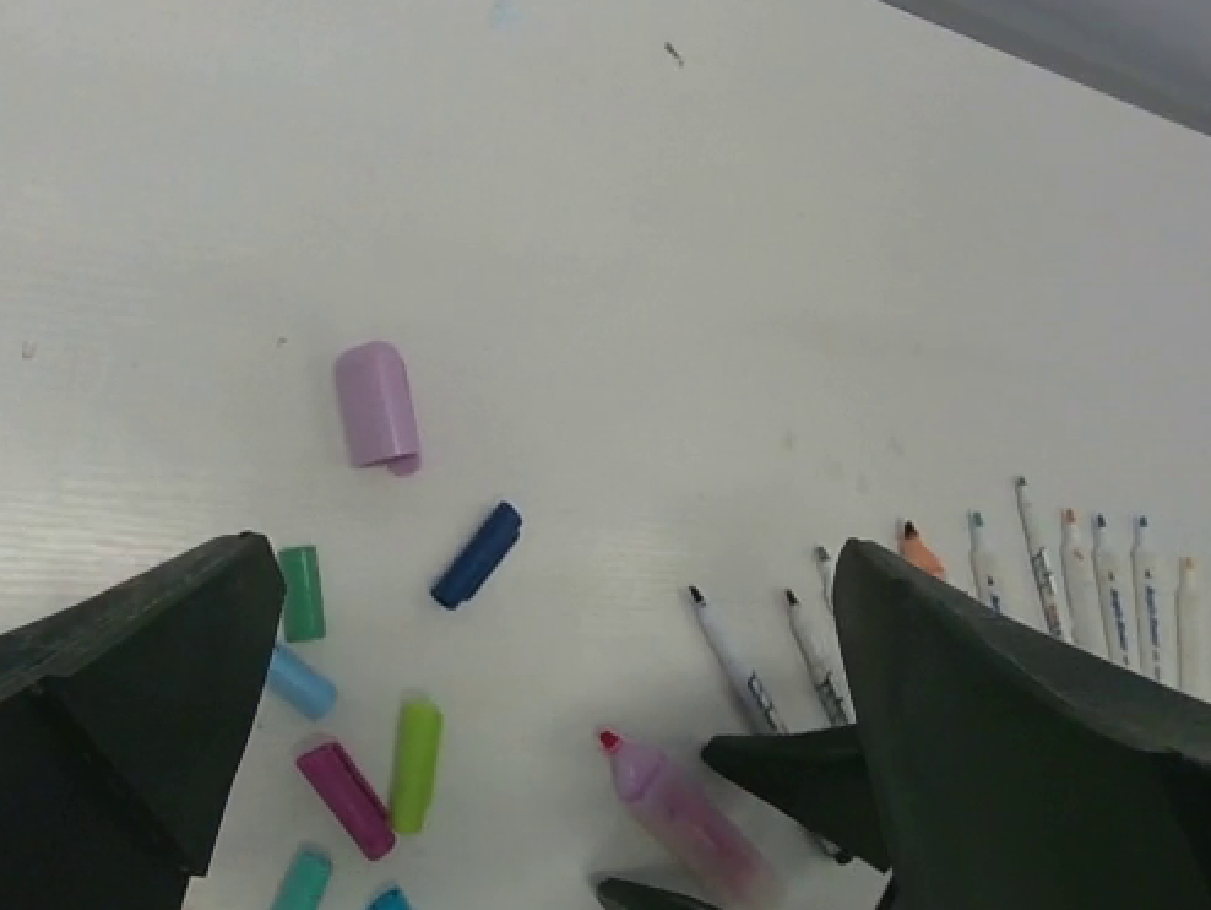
Estimate the magenta-capped pen near (665, 800)'s real width, not how big it looks in the image.
=> The magenta-capped pen near (665, 800) is approximately 2.4 centimetres in width.
Which object lies further away from the lens, the blue cap near (498, 535) or the white pen near (1043, 567)?
=> Between the blue cap near (498, 535) and the white pen near (1043, 567), the greater distance from the camera belongs to the white pen.
If I'm looking through this camera, how far away is the magenta-capped pen near (665, 800)?
=> The depth of the magenta-capped pen near (665, 800) is 35.4 centimetres.
